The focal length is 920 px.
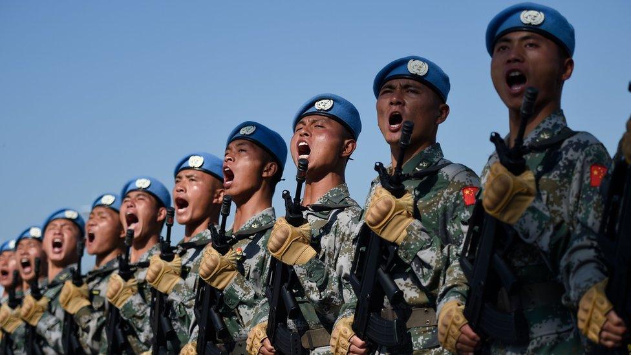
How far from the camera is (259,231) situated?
9.66 metres

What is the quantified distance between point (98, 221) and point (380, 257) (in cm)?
820

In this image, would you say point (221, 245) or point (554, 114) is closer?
point (554, 114)

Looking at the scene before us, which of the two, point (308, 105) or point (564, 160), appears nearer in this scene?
point (564, 160)

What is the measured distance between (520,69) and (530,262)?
4.43ft

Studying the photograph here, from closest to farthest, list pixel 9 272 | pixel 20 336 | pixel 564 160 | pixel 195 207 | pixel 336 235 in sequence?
pixel 564 160, pixel 336 235, pixel 195 207, pixel 20 336, pixel 9 272

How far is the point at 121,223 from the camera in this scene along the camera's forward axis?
46.3 ft

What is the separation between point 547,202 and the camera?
5520 mm

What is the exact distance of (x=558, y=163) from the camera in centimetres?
559

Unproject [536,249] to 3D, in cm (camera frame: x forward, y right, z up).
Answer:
(554, 133, -44)

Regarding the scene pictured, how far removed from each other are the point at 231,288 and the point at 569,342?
14.8 ft

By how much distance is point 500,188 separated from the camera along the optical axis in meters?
5.34

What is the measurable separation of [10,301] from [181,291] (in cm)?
655

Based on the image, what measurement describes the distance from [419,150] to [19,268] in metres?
12.1

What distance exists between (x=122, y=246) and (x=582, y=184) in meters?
9.80

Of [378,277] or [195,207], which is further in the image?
[195,207]

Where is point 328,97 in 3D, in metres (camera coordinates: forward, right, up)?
(9.29, 0.13, 0.80)

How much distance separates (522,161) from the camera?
5418 mm

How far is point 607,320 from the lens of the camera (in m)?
4.72

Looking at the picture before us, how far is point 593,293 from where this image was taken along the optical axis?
4824 mm

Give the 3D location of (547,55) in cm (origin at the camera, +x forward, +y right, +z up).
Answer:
(610, 154, 81)

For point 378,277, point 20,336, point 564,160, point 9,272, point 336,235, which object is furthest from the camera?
point 9,272

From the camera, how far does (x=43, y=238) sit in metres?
15.7
